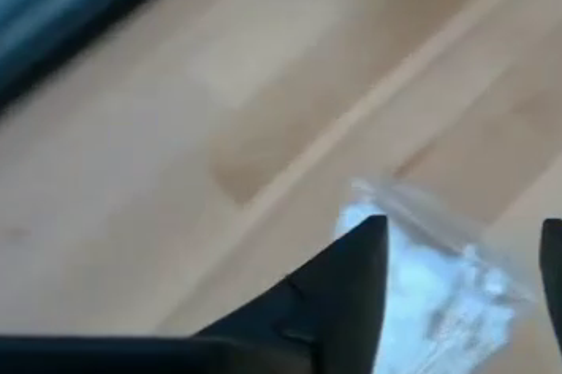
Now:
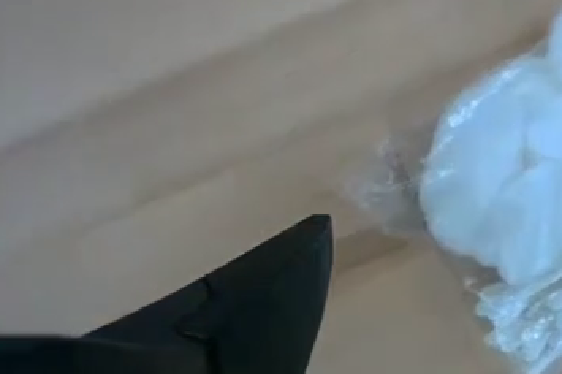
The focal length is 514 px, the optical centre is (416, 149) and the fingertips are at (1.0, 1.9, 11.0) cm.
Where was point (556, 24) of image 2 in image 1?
[338, 222]
